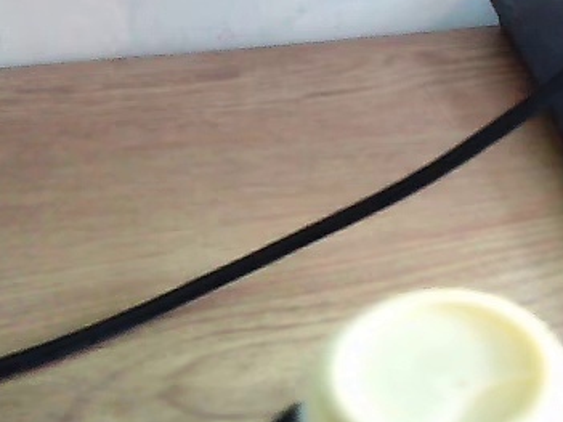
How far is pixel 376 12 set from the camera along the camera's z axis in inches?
11.21

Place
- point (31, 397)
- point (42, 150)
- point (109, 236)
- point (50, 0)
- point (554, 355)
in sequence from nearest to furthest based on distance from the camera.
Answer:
1. point (554, 355)
2. point (31, 397)
3. point (109, 236)
4. point (42, 150)
5. point (50, 0)

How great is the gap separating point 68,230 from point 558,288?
124 mm

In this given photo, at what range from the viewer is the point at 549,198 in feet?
0.622

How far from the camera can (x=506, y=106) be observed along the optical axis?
23.1cm

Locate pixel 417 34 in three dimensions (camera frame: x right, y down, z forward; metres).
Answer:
(0.052, -0.067, 0.279)

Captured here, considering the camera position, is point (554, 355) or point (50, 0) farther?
point (50, 0)

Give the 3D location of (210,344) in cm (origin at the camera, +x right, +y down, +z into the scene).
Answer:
(-1.5, 2.9, 15.9)

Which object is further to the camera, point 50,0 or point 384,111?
point 50,0

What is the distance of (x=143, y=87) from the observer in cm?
26.1

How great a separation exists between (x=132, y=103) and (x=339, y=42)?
0.266ft

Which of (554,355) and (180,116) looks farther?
(180,116)

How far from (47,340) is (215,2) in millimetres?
154

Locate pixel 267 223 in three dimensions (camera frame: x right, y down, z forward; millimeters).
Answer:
(-4, 3, 192)

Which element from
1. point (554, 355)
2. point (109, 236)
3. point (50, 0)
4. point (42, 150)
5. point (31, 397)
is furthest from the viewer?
point (50, 0)

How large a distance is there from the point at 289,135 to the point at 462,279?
0.082 m

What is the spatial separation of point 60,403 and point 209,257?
50 mm

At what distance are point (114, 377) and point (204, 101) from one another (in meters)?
0.118

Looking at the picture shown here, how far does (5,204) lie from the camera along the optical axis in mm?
209

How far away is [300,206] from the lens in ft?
0.644

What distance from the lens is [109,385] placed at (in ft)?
0.499

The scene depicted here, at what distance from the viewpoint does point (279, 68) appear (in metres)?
0.265

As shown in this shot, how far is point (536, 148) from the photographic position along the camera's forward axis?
0.209 metres
